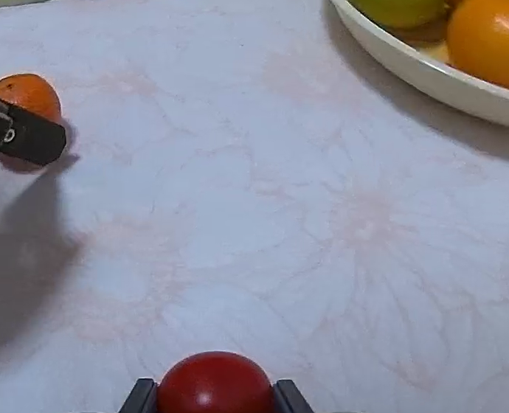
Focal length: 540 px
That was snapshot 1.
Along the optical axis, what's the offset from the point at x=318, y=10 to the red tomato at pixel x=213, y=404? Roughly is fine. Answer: Approx. -16 cm
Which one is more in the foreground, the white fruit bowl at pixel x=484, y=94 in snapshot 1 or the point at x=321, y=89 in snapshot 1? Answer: The white fruit bowl at pixel x=484, y=94 in snapshot 1
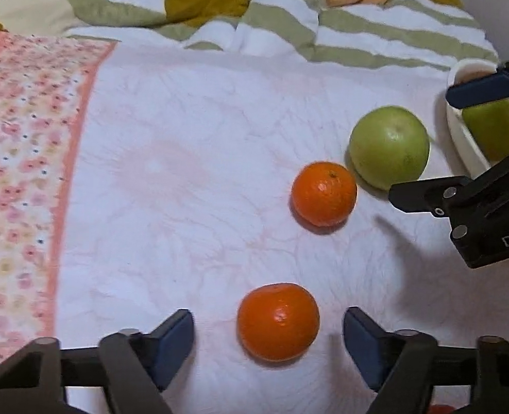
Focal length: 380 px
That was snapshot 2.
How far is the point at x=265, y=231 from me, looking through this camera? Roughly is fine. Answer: Approx. 21 cm
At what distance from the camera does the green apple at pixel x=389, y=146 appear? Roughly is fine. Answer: Approx. 21 cm
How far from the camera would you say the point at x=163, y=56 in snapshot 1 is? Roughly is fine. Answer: Approx. 27 cm
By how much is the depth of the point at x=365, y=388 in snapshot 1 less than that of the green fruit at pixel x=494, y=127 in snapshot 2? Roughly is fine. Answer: 7 cm
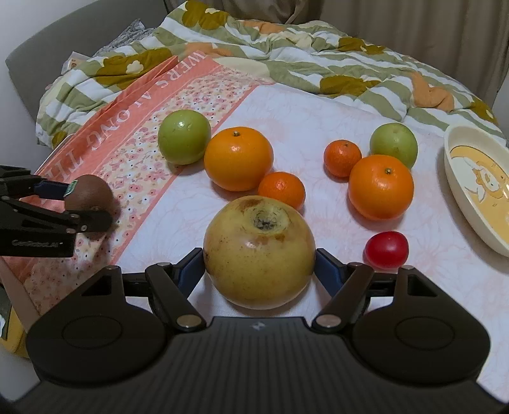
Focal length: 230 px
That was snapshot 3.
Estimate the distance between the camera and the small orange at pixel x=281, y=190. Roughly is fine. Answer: Approx. 17 cm
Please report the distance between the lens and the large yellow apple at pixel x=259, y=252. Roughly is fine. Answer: Approx. 11 cm
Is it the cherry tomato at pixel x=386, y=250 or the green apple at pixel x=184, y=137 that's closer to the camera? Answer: The cherry tomato
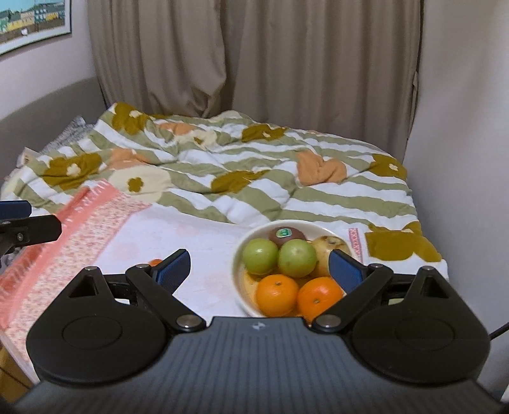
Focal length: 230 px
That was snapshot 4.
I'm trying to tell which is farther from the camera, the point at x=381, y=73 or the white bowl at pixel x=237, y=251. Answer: The point at x=381, y=73
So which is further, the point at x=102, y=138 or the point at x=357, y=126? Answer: The point at x=357, y=126
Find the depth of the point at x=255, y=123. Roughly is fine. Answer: Approx. 133 cm
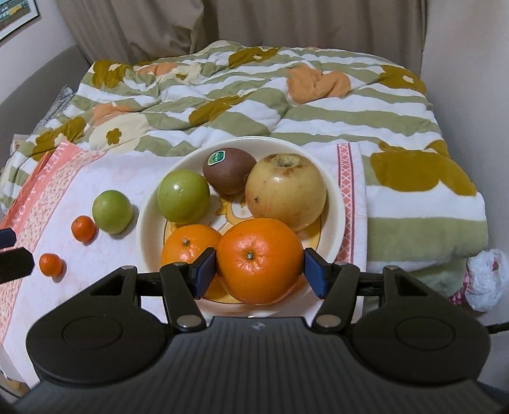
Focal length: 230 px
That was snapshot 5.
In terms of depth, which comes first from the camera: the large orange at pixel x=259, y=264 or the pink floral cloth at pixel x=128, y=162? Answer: The large orange
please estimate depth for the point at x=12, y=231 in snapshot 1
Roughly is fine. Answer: Approx. 21 cm
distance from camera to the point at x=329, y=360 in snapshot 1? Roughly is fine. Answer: Approx. 18 cm
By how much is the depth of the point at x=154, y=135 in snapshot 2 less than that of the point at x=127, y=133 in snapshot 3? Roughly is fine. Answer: 5 cm
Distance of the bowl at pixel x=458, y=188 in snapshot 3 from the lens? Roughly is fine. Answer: Approx. 17 cm
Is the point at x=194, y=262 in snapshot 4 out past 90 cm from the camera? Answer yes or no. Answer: No
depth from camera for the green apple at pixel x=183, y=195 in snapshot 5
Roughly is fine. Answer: Approx. 22 cm
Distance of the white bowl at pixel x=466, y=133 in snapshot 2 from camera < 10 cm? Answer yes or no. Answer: No
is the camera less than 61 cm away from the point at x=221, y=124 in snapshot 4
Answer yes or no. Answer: No
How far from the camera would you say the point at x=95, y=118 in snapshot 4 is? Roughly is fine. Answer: Approx. 139 cm
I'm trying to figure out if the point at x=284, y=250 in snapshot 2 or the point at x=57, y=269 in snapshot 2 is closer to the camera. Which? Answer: The point at x=57, y=269 in snapshot 2
